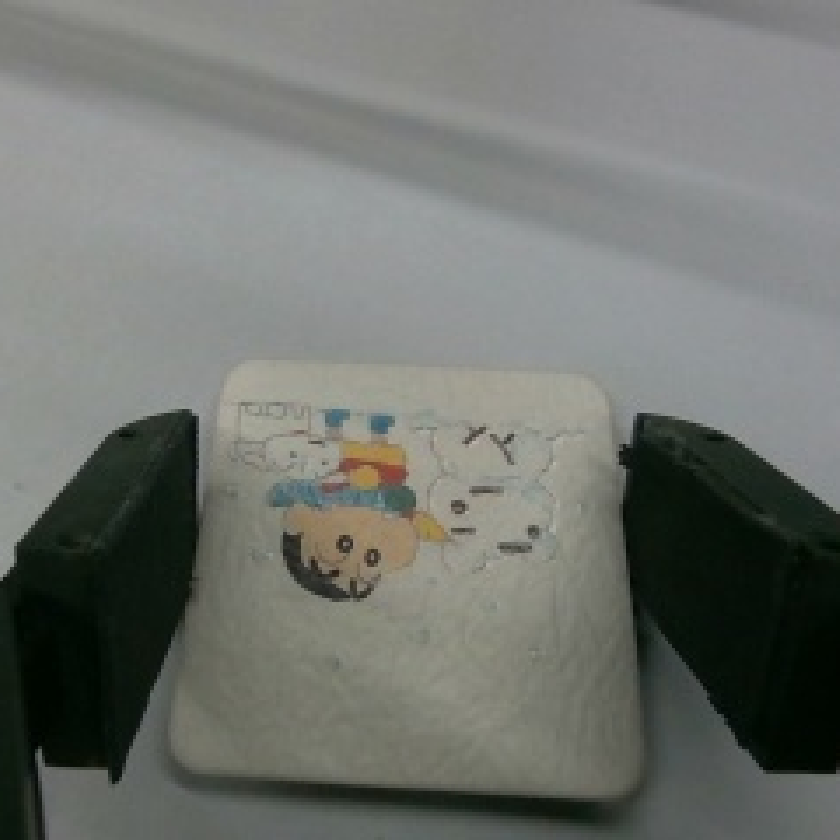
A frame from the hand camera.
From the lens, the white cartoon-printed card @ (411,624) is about 9 centimeters away.
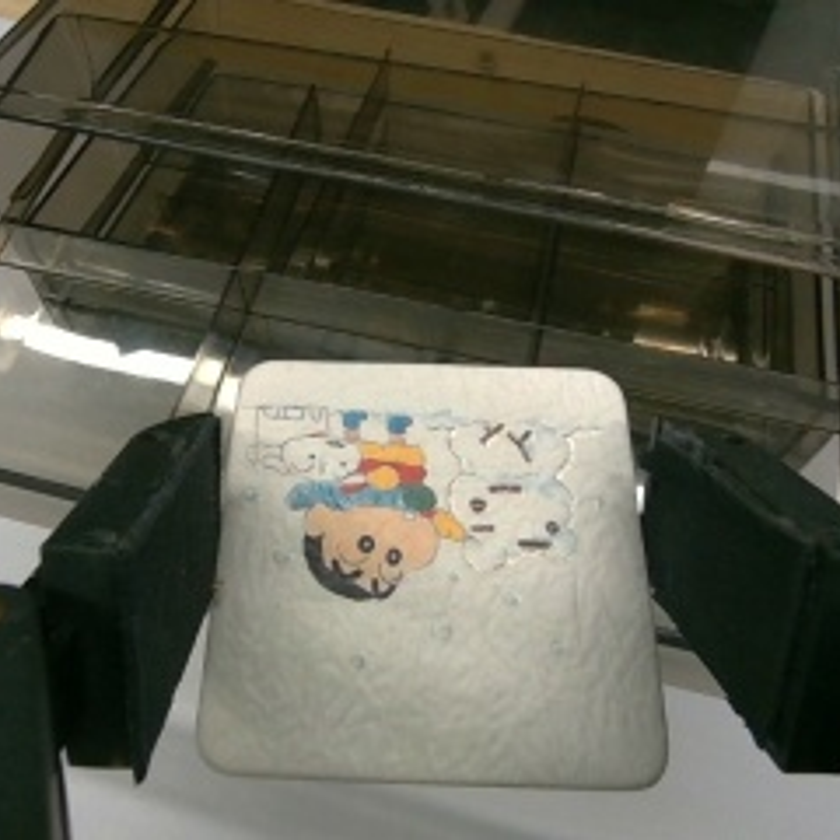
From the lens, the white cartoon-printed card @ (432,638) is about 9 centimeters away.
